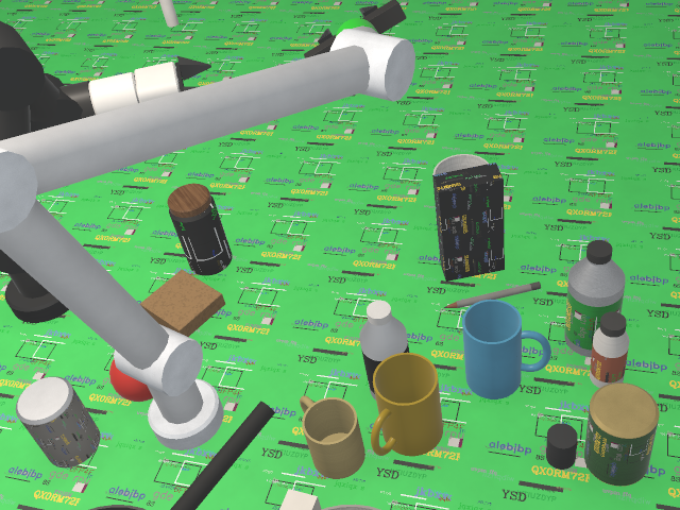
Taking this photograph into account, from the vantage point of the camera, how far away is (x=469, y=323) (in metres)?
1.070

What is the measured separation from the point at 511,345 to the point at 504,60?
801 mm

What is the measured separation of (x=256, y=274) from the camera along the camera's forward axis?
1.320 meters

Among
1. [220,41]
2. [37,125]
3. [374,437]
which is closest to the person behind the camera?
[374,437]

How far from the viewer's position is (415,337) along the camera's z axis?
3.883ft

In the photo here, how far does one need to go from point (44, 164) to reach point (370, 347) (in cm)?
46.0

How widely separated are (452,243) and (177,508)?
1.737 ft

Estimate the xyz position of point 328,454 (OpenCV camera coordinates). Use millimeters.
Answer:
(-13, 239, 1002)

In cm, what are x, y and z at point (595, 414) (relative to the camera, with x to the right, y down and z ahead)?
(28.4, 17.7, 92.8)

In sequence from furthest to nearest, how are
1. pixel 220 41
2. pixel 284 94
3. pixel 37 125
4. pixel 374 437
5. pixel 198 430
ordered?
pixel 220 41 > pixel 37 125 > pixel 198 430 > pixel 374 437 > pixel 284 94

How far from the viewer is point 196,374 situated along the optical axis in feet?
3.441

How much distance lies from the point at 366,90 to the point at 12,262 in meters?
0.597

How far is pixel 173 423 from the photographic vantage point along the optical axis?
1096 millimetres

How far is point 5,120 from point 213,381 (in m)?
0.452

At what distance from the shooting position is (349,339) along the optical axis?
3.933ft

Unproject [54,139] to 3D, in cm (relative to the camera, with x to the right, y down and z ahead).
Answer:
(-26.0, -10.5, 76.2)

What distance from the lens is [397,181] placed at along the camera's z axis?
1430 mm

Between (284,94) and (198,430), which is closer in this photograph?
(284,94)

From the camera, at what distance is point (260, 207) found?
1434 millimetres

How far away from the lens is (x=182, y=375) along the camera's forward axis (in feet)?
3.362

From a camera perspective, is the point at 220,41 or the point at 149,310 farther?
the point at 220,41

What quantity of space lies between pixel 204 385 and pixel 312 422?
17.7 centimetres

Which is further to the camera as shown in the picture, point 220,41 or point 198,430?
point 220,41
